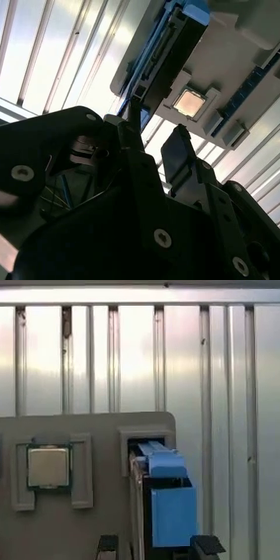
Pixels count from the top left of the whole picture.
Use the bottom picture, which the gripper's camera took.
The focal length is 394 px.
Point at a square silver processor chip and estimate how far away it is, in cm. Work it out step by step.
Pixel: (49, 468)
Edges: (48, 445), (48, 488)
Apparent size = 488 − 445 = 43 px
Physical size ≈ 3.4 cm
Distance = focal length × physical size / apparent size = 394 × 3.4 / 43 = 31.2 cm
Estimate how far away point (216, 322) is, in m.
0.343
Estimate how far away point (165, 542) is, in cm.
17.6
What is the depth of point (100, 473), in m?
0.325
